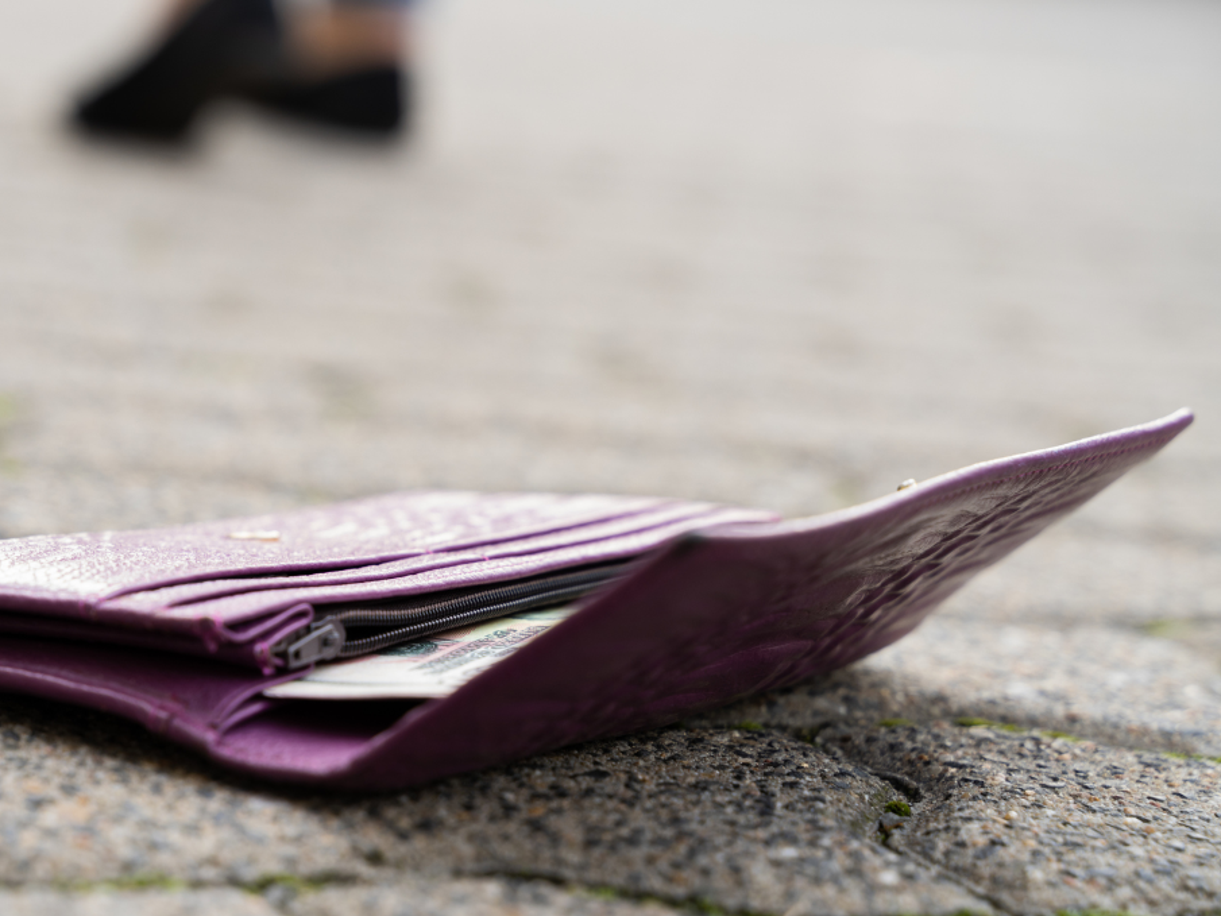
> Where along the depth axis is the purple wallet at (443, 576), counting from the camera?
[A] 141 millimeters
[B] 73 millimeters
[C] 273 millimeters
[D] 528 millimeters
C
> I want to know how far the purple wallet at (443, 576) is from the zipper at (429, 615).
8 millimeters
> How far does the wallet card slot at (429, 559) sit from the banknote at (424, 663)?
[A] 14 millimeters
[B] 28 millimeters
B
